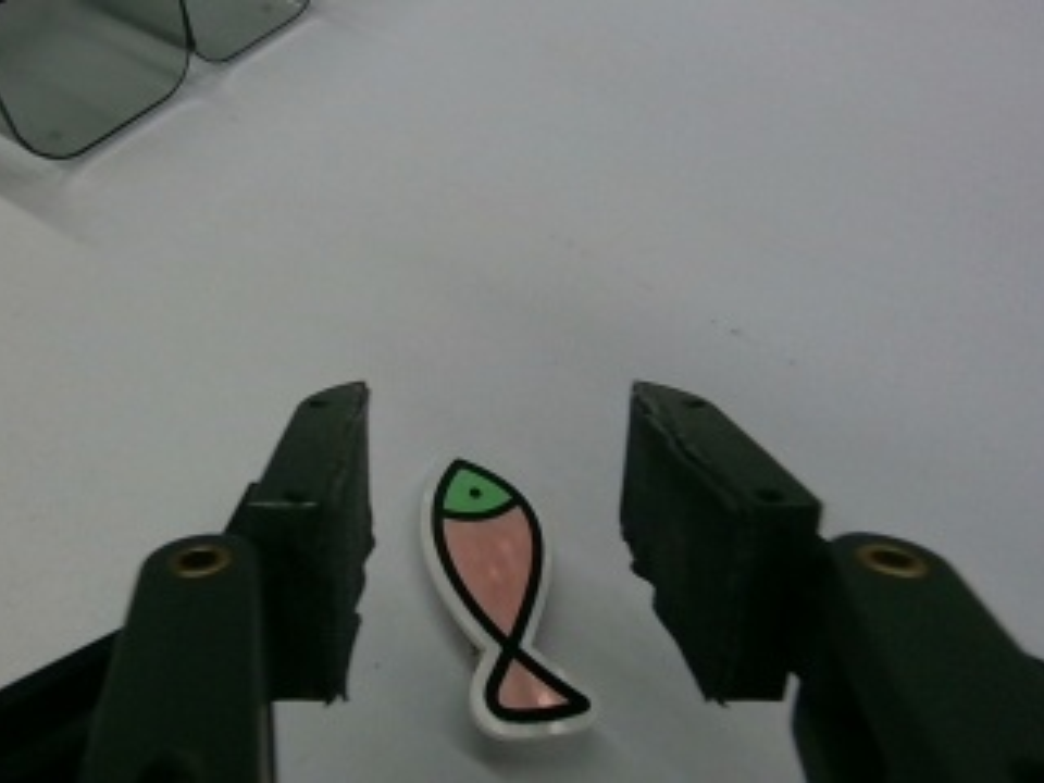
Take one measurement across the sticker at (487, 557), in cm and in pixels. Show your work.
Physical size ~ 5.3 cm
Edge pixels: (458, 460), (541, 735)
Size in the image = sqrt((541 - 458)**2 + (735 - 460)**2) = 287 px
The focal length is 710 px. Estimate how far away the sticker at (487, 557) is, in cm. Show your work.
Depth = focal length * physical size / size in the image = 710 * 5.3 / 287 = 13.1 cm
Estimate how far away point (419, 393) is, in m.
0.159
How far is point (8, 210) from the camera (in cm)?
18.6
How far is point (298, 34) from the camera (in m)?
0.240
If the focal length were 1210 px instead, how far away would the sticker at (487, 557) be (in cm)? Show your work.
Depth = focal length * physical size / size in the image = 1210 * 5.3 / 287 = 22.3 cm
